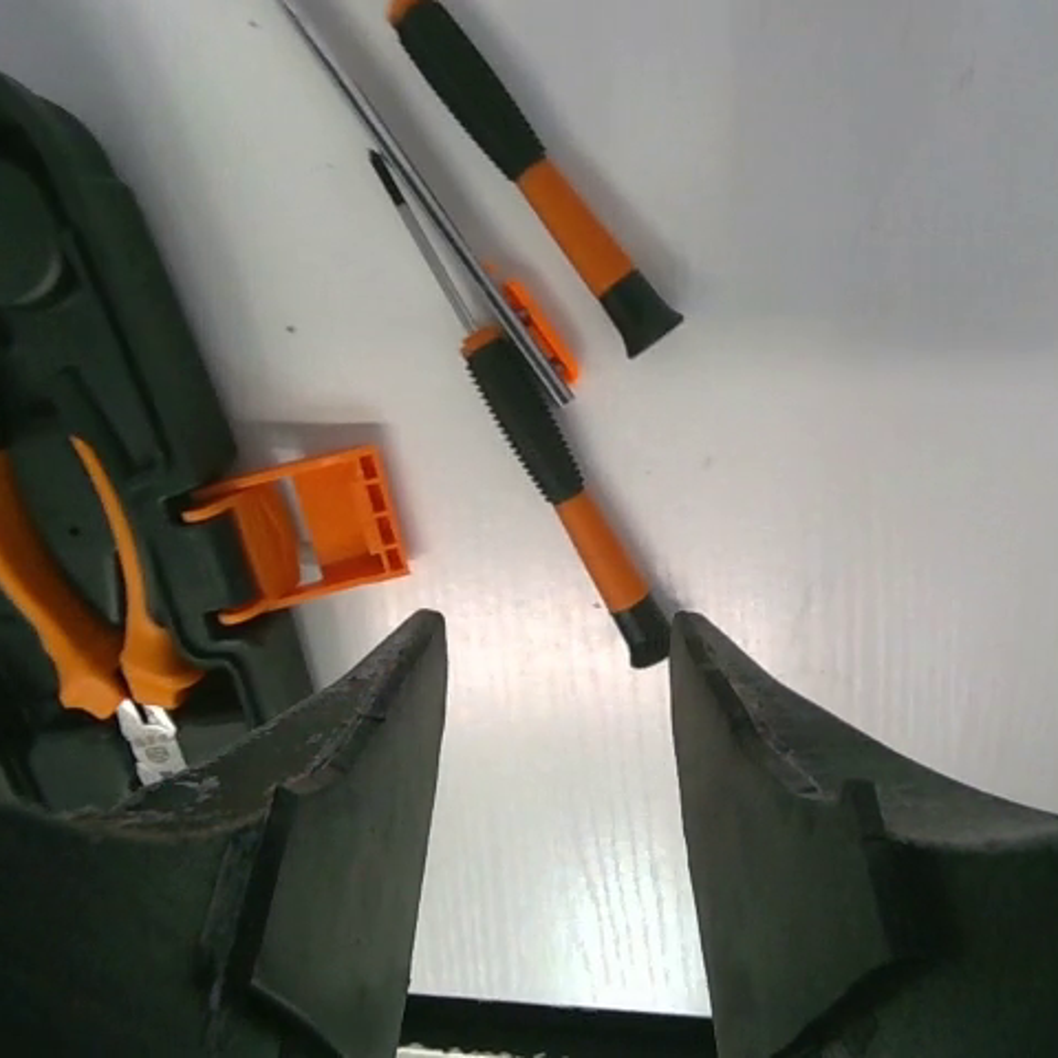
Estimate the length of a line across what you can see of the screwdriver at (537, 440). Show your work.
True size ≈ 14.3 cm
Opposite edges: (377, 152), (660, 660)
Apparent size = √((660 − 377)² + (660 − 152)²) = 582 px
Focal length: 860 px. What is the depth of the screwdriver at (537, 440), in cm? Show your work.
Depth = focal length × true size / apparent size = 860 × 14.3 / 582 = 21.1 cm
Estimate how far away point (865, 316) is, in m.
0.202
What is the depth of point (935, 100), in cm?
18.5
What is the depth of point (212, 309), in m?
0.225
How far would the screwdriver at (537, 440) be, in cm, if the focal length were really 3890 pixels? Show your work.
Depth = focal length × true size / apparent size = 3890 × 14.3 / 582 = 95.6 cm
